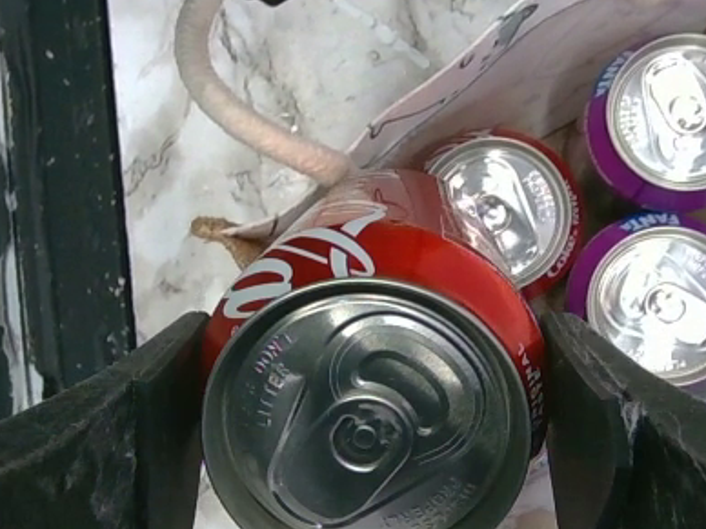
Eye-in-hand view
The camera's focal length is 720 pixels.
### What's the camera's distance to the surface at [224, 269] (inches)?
15 in

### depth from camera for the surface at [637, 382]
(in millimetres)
100 mm

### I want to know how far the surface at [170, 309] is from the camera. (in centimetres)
39 cm

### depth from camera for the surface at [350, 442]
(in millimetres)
116 mm

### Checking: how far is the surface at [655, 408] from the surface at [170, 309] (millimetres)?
334 mm

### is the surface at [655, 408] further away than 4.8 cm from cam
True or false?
true

